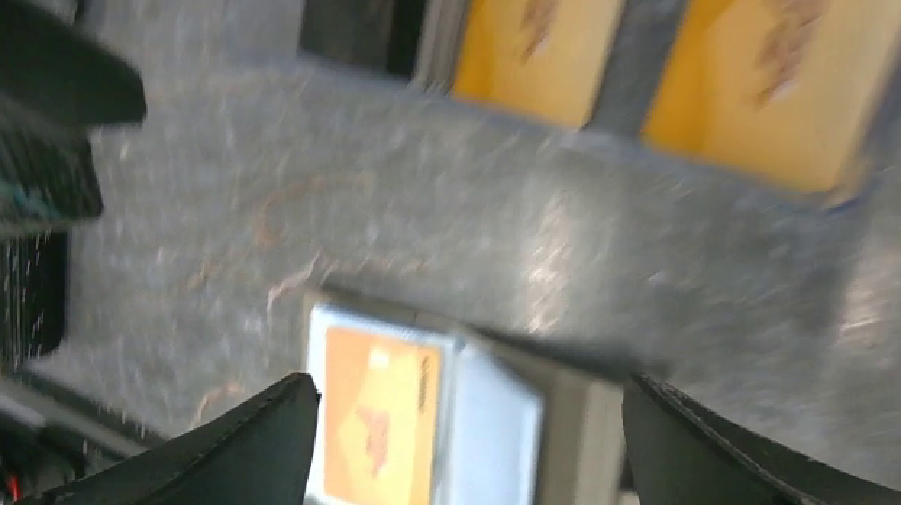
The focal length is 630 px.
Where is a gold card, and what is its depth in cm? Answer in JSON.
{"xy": [795, 29], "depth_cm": 16.9}
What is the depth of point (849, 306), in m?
0.195
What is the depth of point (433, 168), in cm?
25.3
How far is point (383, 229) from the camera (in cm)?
27.0
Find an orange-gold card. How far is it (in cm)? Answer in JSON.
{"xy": [543, 6], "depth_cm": 21.4}
